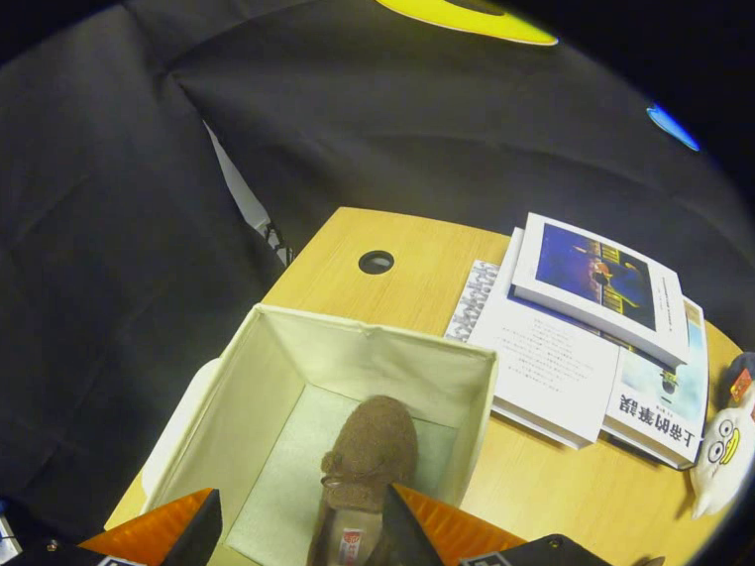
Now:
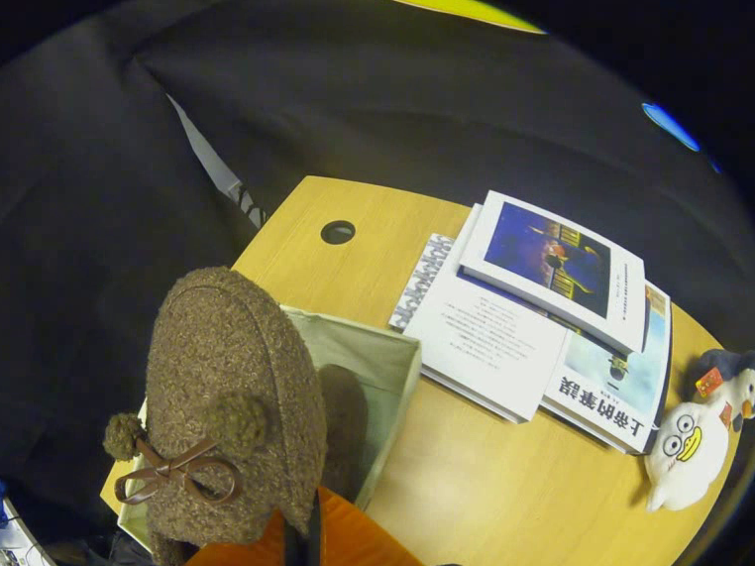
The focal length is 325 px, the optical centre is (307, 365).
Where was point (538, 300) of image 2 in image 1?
[591, 318]
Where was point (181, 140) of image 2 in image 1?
[213, 167]
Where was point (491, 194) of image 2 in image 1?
[532, 216]
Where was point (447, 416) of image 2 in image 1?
[503, 450]
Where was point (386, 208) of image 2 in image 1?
[424, 238]
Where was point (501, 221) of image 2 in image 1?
[545, 242]
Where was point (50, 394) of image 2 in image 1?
[59, 419]
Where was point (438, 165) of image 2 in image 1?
[472, 192]
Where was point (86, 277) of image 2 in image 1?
[109, 300]
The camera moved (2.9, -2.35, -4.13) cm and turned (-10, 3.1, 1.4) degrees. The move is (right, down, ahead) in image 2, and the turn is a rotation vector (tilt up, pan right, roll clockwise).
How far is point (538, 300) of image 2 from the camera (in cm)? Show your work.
Match in image 1: (591, 318)
Lens distortion: too large to triangulate
Depth by eye: about 27.4 cm
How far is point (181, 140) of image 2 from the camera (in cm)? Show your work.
Match in image 1: (213, 167)
Lens distortion: too large to triangulate
Depth by eye: about 53.4 cm
